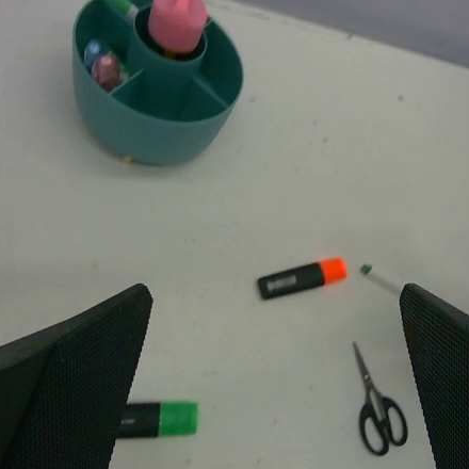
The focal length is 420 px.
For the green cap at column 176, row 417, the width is 1.2 inches.
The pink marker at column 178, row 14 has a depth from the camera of 12.4 inches.
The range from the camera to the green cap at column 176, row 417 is 13.6 inches.
